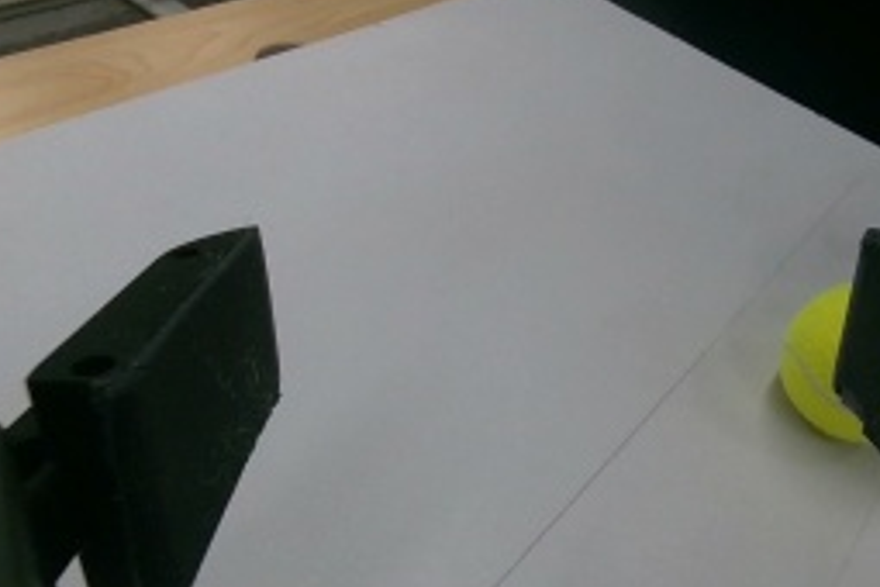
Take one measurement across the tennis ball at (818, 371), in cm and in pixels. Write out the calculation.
Actual span ≈ 5.6 cm
Edge pixels: (813, 300), (823, 434)
Apparent span = √((823 − 813)² + (434 − 300)²) = 134 px
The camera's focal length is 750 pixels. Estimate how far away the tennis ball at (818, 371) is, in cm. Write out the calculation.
Depth = focal length × actual span / apparent span = 750 × 5.6 / 134 = 31.3 cm
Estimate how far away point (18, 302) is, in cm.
28.4
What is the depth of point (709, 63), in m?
0.561
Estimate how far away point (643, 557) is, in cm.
26.5
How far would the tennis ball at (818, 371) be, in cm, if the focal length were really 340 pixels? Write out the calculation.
Depth = focal length × actual span / apparent span = 340 × 5.6 / 134 = 14.2 cm
